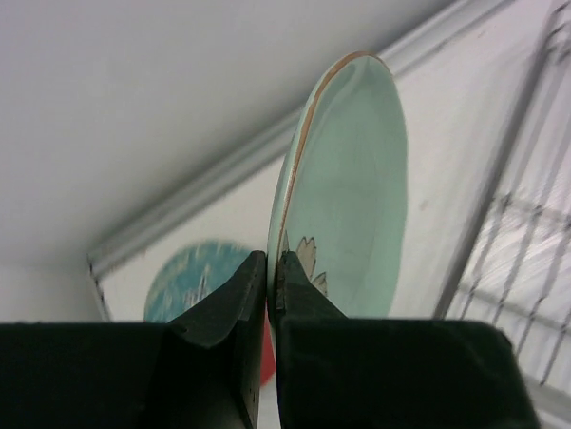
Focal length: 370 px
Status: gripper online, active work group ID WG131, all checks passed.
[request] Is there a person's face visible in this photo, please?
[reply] No, there isn't.
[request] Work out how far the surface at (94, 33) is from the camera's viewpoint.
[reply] 332 mm
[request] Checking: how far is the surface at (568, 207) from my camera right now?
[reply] 408 mm
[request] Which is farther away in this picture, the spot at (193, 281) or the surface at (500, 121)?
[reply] the spot at (193, 281)
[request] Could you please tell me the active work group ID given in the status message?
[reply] WG131
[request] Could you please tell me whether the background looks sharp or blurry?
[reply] The background looks blurry.
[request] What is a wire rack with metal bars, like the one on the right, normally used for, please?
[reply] Holding or draining items
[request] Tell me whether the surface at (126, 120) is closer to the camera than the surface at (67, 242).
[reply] yes
